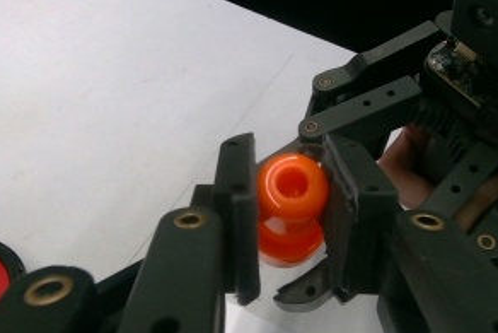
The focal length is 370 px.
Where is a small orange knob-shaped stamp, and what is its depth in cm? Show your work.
Pixel: (290, 176)
Edges: (293, 154), (293, 265)
Apparent span = 265 - 154 = 111 px
Actual span: about 3.2 cm
Distance = focal length * actual span / apparent span = 370 * 3.2 / 111 = 10.7 cm
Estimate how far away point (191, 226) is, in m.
0.075
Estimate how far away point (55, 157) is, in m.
0.230
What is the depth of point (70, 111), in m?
0.259
